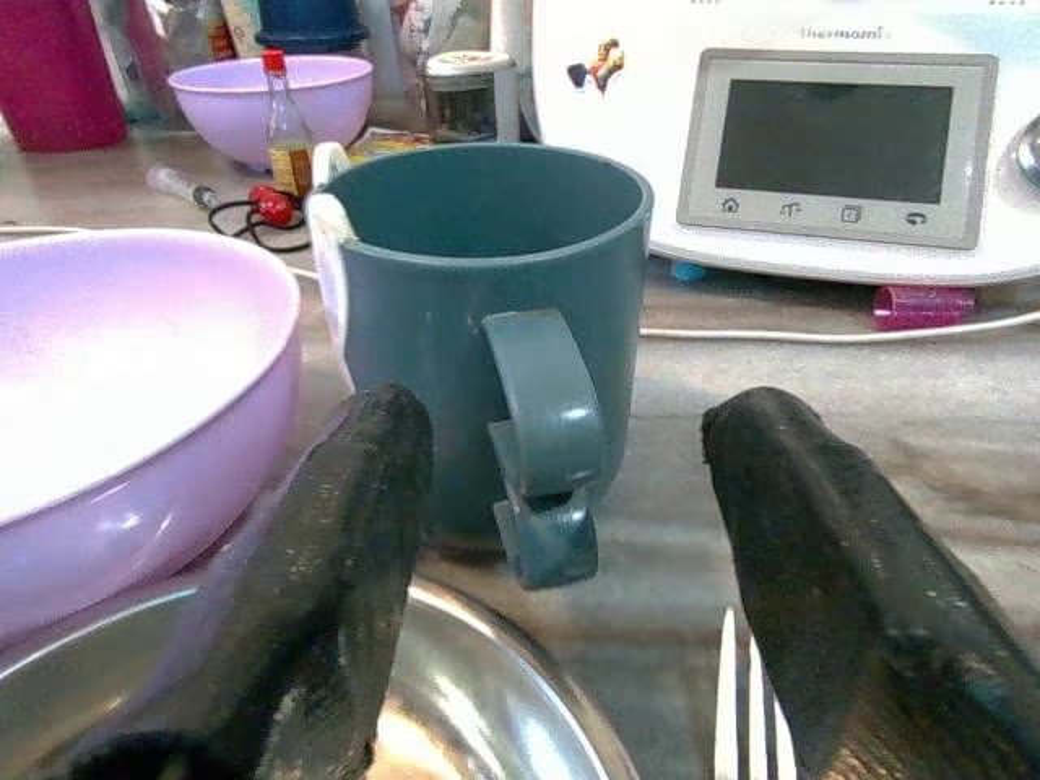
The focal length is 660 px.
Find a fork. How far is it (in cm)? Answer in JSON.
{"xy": [727, 743], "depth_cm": 12.8}
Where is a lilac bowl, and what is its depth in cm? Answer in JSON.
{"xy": [150, 345], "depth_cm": 20.9}
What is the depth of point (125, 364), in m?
0.208
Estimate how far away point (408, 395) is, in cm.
10.8
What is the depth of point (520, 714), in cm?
11.6
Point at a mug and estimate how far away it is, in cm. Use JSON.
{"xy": [481, 267], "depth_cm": 11.9}
